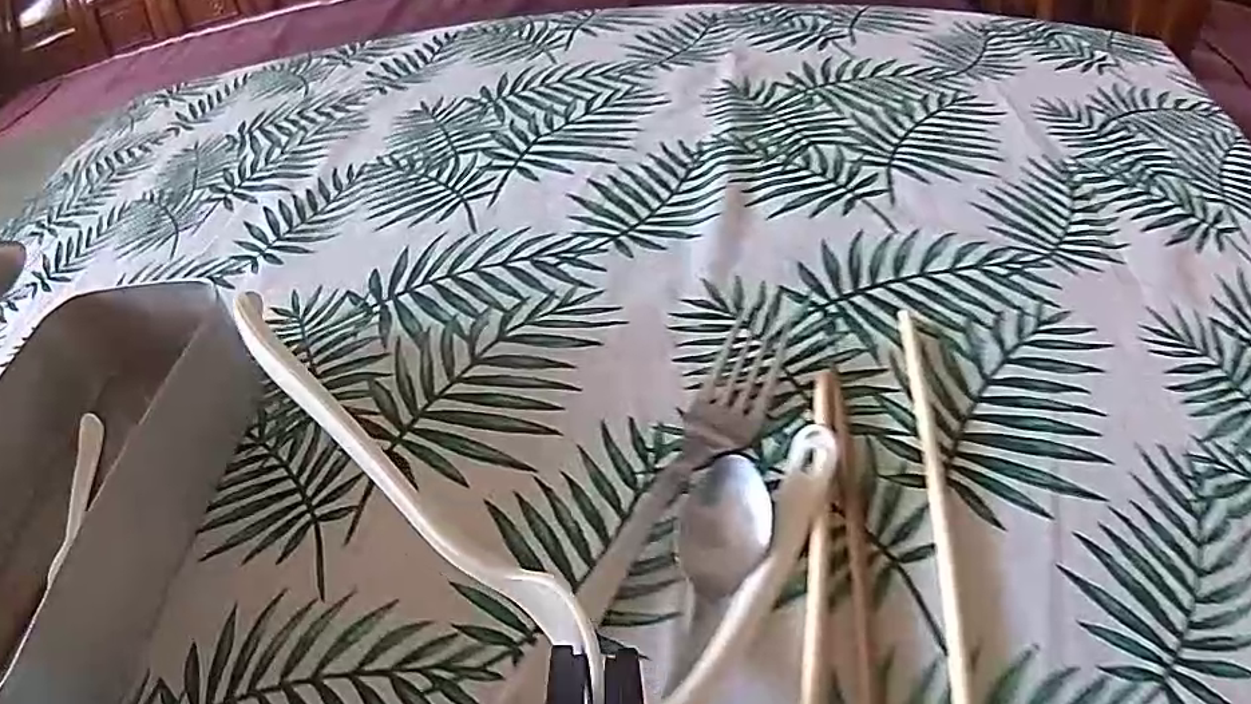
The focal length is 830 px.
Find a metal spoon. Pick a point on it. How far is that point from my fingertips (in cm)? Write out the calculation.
Where the fingertips would meet: at (598, 700), depth ≈ 12.9 cm
Metal spoon: at (727, 514), depth ≈ 26.0 cm
Forward = object depth − fingertip depth = 26.0 − 12.9 = 13.1 cm
Right of the fingertips ≈ 4.2 cm
Down from the fingertips ≈ -2.3 cm
Total distance = √(forward² + right² + down²) = √(13.1² + 4.2² + (-2.3)²) = 13.9 cm
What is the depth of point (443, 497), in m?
0.30
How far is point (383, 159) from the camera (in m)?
0.48
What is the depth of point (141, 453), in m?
0.27
